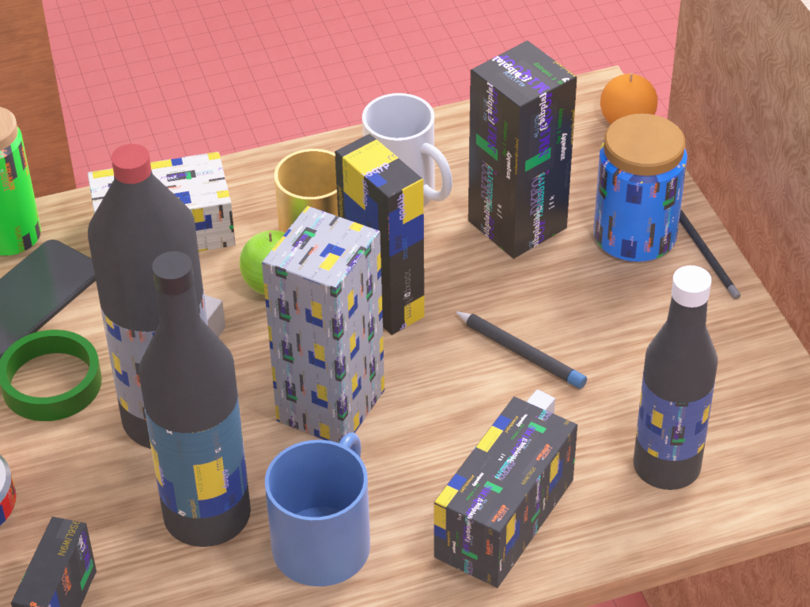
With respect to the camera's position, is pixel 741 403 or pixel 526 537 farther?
pixel 741 403

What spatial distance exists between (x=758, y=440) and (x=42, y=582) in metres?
0.638

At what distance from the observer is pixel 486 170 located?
182.6cm

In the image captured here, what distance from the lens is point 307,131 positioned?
133.77 inches

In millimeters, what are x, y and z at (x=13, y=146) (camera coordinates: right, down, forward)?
(-368, -147, 1790)

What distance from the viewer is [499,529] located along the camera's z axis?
5.047 feet

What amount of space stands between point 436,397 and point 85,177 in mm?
1712

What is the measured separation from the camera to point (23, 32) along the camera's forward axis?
3.037 metres

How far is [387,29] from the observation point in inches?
141.71

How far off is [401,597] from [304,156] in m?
0.480

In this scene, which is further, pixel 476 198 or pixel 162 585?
pixel 476 198

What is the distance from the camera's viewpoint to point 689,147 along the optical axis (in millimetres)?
2127

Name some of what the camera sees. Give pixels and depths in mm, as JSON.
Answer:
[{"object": "box", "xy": [520, 148], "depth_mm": 1763}]

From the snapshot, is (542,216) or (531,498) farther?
(542,216)

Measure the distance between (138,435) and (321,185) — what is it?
336 millimetres

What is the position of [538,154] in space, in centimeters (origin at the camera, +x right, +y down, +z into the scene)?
(12.5, -14.0, 178.6)

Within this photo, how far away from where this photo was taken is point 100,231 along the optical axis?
1538mm

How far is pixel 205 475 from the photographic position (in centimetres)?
155.8
